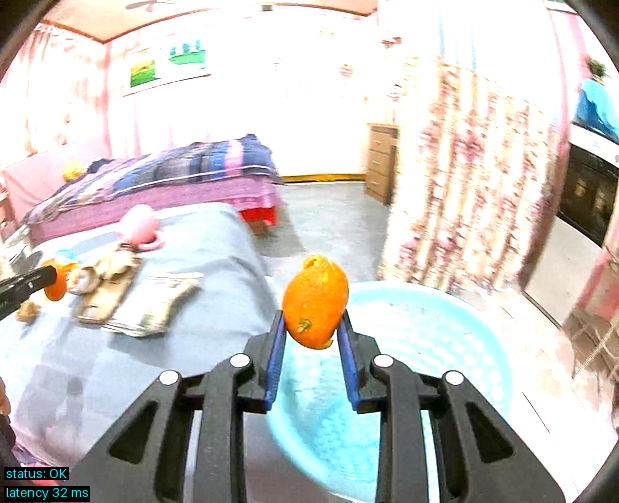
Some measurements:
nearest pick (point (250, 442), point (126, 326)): point (250, 442)
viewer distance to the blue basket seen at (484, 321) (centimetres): 21.2
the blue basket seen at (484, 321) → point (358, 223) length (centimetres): 154.2
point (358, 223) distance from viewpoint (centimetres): 171.5
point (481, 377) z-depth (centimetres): 19.7
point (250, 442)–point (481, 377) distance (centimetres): 25.2
